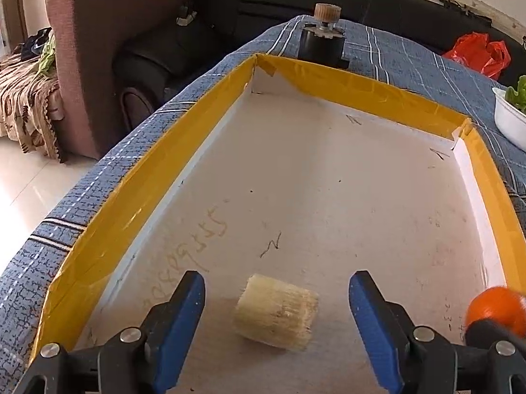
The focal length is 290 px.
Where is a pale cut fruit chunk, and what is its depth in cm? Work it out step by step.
Position in the image: (277, 313)
Endpoints: (237, 301), (312, 325)
Size in pixels = sqrt((312 - 237)^2 + (325 - 301)^2) = 79 px
Actual size ≈ 3.1 cm
Depth = focal length * actual size / size in pixels = 290 * 3.1 / 79 = 11.4 cm
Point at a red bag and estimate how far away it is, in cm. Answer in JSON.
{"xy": [479, 53], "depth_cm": 80.4}
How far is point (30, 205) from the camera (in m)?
1.01
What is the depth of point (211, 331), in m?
0.13
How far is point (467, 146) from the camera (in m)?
0.24
